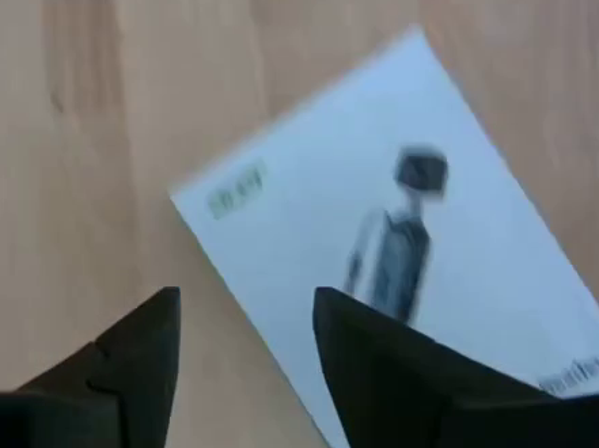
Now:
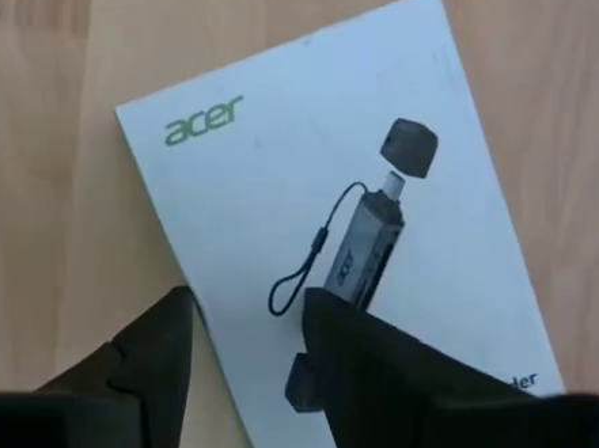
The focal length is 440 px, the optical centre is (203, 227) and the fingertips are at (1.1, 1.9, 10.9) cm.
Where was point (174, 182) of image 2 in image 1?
[226, 247]
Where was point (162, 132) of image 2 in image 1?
[208, 207]
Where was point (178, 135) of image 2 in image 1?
[221, 207]
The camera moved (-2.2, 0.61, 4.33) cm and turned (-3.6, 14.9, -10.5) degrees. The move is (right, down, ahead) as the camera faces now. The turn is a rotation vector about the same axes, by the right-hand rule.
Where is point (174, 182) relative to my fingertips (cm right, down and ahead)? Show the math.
Match in image 1: (226, 247)
Lens distortion: small
Without the rotation = (226, 247) rotated by (3.6, -14.9, 10.5) degrees = (109, 213)
Shift in x = 109 − 174 = -65 px
Pixels from centre = 109 − 203 = -94 px
Depth = (focal length × move right − pixels from centre × move ahead) ÷ shift = (440 × (-2.2) − (-94) × 4.33) ÷ (-65) = (-968 − (-407.02)) ÷ (-65) = -560.98 ÷ (-65) = 8.6 cm
Right of the camera = (x − centre x) × depth ÷ focal length = (174 − 203) × 8.6 ÷ 440 = -0.6 cm
Down from the camera = (y − centre y) × depth ÷ focal length = (182 − 227) × 8.6 ÷ 440 = -0.9 cm
Offset = (right, down, depth) − fingertips = (-0.6, -0.9, 8.6) − (1.1, 1.9, 10.9) = (-1.7, -2.8, -2.3) cm
Between the fingers? no
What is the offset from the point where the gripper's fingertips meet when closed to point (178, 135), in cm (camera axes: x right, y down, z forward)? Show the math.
Match in image 1: (221, 207)
Lens distortion: small
Without the rotation = (221, 207) rotated by (3.6, -14.9, 10.5) degrees = (112, 171)
Shift in x = 112 − 178 = -66 px
Pixels from centre = 112 − 203 = -91 px
Depth = (focal length × move right − pixels from centre × move ahead) ÷ shift = (440 × (-2.2) − (-91) × 4.33) ÷ (-66) = (-968 − (-394.03)) ÷ (-66) = -573.97 ÷ (-66) = 8.7 cm
Right of the camera = (x − centre x) × depth ÷ focal length = (178 − 203) × 8.7 ÷ 440 = -0.5 cm
Down from the camera = (y − centre y) × depth ÷ focal length = (135 − 227) × 8.7 ÷ 440 = -1.8 cm
Offset = (right, down, depth) − fingertips = (-0.5, -1.8, 8.7) − (1.1, 1.9, 10.9) = (-1.6, -3.7, -2.2) cm
Between the fingers? no
